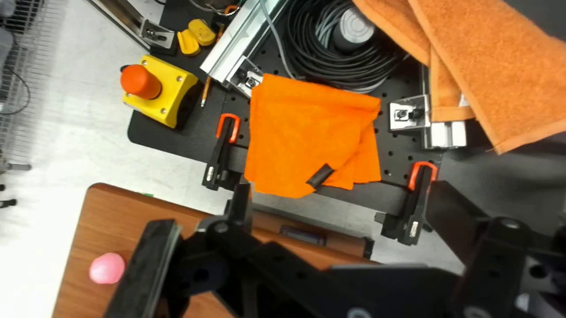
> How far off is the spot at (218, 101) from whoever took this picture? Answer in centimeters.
48 cm
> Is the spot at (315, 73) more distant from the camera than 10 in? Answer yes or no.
yes
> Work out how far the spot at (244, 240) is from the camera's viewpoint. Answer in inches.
4 in
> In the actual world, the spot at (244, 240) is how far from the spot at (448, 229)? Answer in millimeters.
93 mm
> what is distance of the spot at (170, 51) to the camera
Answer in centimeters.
49 cm
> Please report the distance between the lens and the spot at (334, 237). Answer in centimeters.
112 cm
